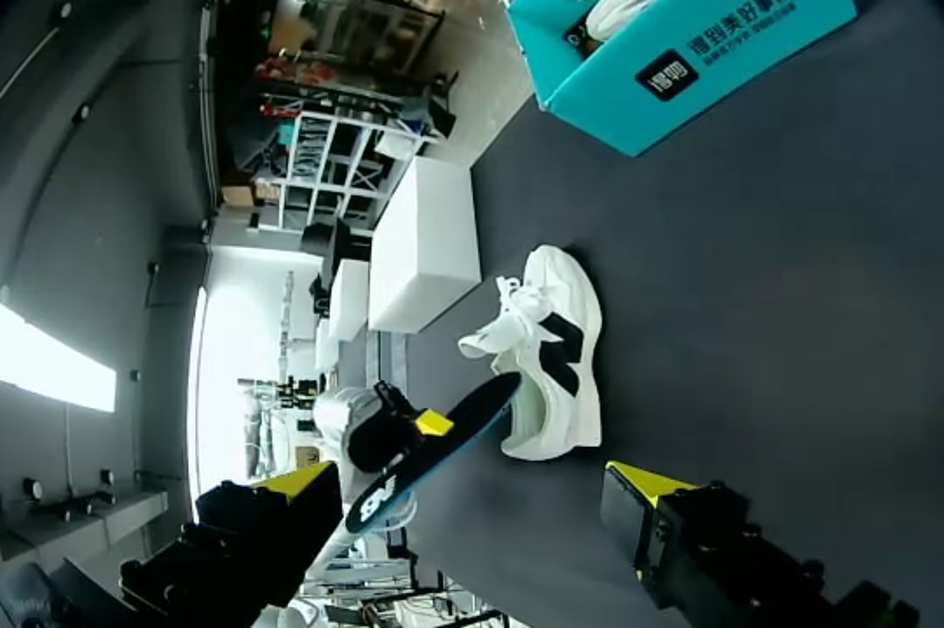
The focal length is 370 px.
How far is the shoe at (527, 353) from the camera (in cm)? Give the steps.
Physical span ≈ 16.3 cm
Edges: (463, 353), (592, 353)
Span in pixels = 592 − 463 = 129 px
Depth = focal length × physical span / span in pixels = 370 × 16.3 / 129 = 46.8 cm
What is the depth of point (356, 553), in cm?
236.0
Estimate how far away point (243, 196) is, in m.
3.956
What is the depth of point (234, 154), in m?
2.737
